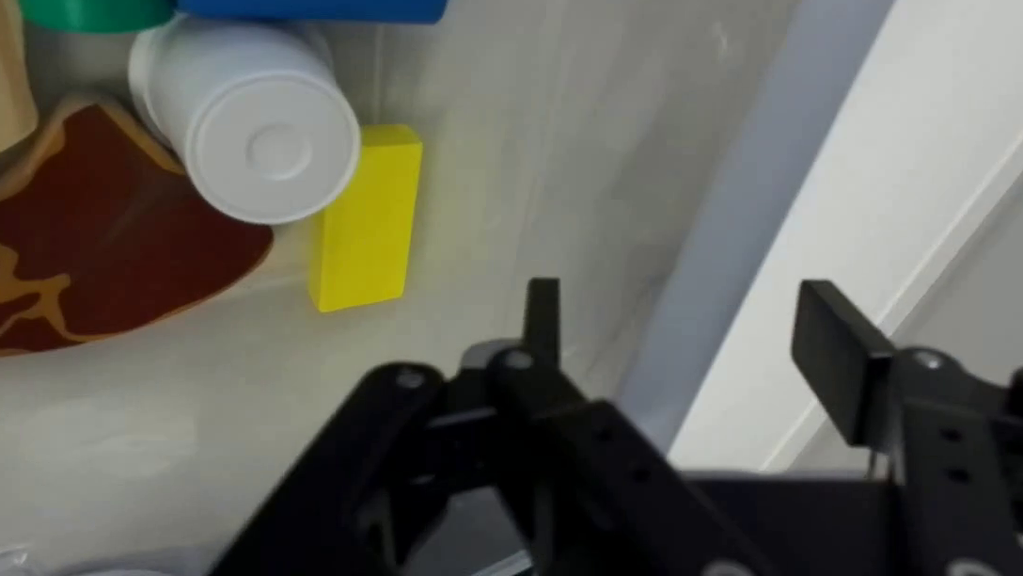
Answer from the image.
Query: For my lab report, what is the width of the lid at (272, 141) (cm)? Answer in JSON.
Result: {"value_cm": 3.6}
Query: Please report the distance between the lens and the lid at (272, 141). Give it in cm. Answer in JSON.
Result: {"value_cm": 14.8}
